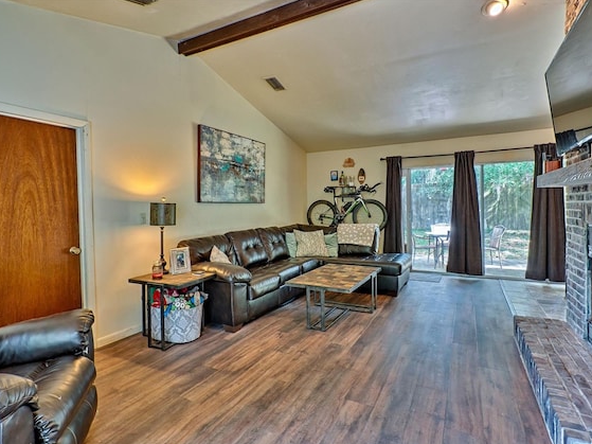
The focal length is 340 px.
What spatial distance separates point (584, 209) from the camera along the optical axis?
8.99ft

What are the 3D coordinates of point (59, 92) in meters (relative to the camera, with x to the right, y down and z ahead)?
(-1.97, -1.08, 2.74)

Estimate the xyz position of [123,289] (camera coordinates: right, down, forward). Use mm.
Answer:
(-1719, 674, 3289)

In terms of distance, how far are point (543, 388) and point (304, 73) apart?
3880 millimetres

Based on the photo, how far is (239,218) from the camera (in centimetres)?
507

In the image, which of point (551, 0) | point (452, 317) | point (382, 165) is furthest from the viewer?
point (382, 165)

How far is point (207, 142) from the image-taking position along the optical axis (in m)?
4.29

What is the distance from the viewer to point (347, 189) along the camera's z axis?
273 inches

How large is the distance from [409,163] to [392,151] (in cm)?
41

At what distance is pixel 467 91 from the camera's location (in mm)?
4437

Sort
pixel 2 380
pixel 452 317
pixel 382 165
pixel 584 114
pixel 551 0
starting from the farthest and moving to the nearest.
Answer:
1. pixel 382 165
2. pixel 452 317
3. pixel 551 0
4. pixel 584 114
5. pixel 2 380

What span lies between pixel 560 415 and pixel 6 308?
141 inches

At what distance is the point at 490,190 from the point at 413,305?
285 cm

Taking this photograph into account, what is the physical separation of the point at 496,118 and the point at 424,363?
13.4 ft

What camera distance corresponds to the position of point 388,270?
4.69m

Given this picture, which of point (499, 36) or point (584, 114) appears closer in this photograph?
point (584, 114)

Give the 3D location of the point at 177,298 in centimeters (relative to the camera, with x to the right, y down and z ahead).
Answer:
(-111, 71, 310)

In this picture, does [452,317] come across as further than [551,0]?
Yes

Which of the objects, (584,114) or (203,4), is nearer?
(584,114)

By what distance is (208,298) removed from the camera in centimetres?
346

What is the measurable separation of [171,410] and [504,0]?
157 inches

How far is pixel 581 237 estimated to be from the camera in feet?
9.19

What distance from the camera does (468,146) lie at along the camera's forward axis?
19.3 ft
